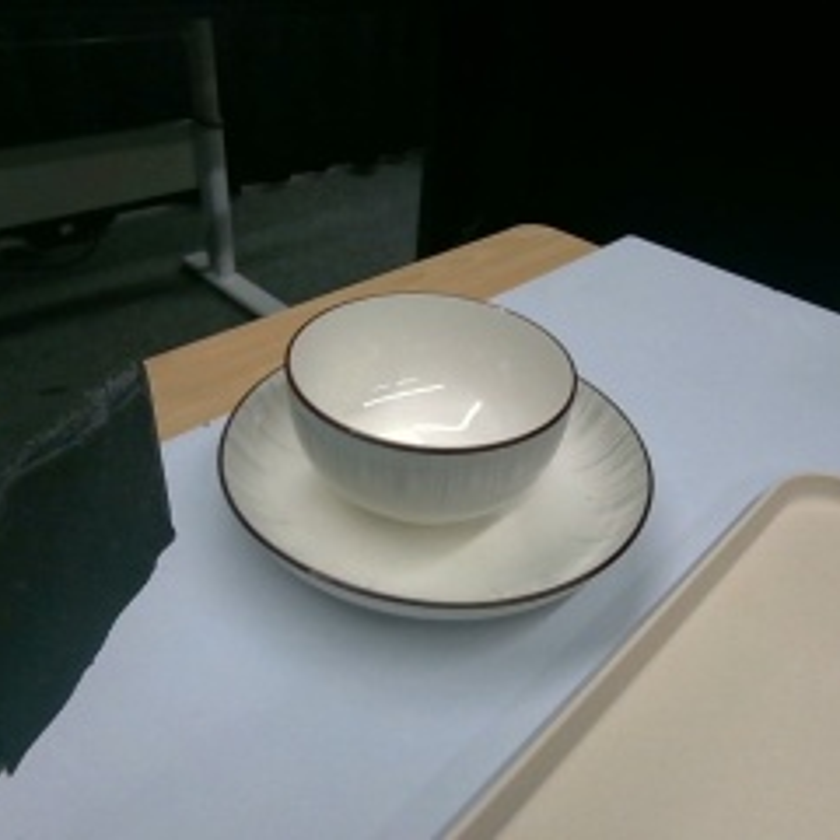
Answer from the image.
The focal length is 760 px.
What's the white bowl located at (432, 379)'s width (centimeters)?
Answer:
10.8
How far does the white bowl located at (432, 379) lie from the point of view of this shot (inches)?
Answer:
14.1
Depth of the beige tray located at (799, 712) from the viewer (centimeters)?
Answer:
26.6
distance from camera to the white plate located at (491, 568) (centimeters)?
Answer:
30.2
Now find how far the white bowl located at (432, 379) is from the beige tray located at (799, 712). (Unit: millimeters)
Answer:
203
